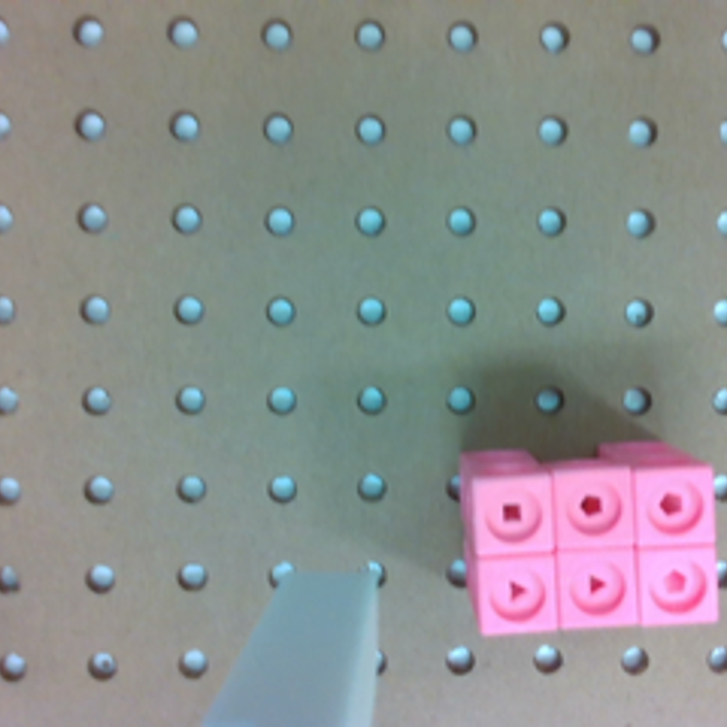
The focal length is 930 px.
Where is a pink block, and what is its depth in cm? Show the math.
Location: (598, 580)
Endpoints: (557, 591), (636, 587)
Size in the image = √((636 − 557)² + (591 − 587)²) = 79 px
True size ≈ 1.9 cm
Distance from the camera = focal length × true size / size in the image = 930 × 1.9 / 79 = 22.4 cm
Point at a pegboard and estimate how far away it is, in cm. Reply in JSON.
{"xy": [634, 234], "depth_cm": 26.4}
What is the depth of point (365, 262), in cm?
26.0
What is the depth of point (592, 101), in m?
0.260
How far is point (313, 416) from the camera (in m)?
0.262
